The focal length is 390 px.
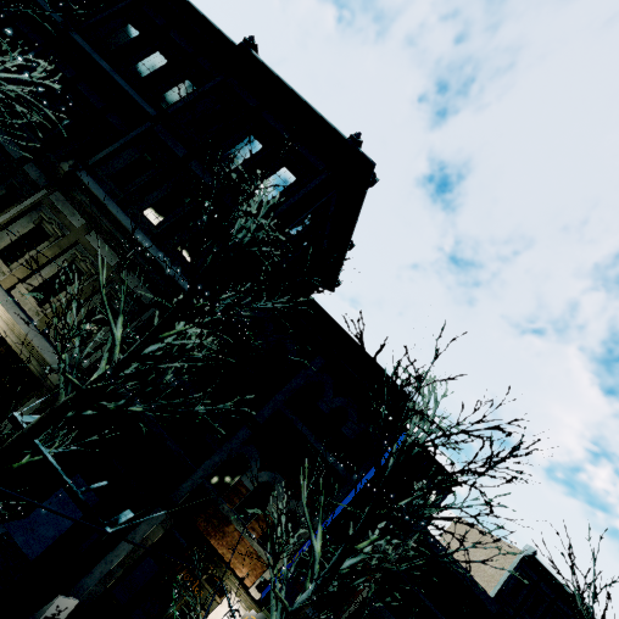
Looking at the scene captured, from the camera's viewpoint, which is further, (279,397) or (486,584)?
(486,584)

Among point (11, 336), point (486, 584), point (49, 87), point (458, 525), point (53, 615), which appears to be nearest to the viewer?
point (53, 615)

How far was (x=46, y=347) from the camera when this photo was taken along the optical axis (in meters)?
10.5

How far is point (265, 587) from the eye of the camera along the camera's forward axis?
910 centimetres

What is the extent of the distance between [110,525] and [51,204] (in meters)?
9.24

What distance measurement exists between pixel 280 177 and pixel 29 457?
32.2 feet

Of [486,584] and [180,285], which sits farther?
[486,584]

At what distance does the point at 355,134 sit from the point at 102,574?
13767 mm

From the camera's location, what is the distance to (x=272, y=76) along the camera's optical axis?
42.7 feet

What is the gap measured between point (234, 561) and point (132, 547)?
251 cm

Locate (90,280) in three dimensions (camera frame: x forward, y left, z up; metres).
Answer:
(11.49, 6.21, 0.81)

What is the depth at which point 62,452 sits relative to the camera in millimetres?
8305

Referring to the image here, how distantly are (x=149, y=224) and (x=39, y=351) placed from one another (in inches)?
178

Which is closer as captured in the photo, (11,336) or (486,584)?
(11,336)

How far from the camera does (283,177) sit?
12.8 m

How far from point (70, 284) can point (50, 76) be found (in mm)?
7660

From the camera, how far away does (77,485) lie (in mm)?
14315

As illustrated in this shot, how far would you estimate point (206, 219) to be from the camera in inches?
257

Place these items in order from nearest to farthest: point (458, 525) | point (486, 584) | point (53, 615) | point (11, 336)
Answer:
1. point (53, 615)
2. point (11, 336)
3. point (486, 584)
4. point (458, 525)

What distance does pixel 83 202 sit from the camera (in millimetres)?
11895

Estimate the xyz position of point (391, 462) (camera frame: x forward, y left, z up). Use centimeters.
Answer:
(769, -167, -306)

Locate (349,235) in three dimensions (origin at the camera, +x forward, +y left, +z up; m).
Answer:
(16.63, -1.75, 3.14)

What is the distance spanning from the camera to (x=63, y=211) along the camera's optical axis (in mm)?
11927
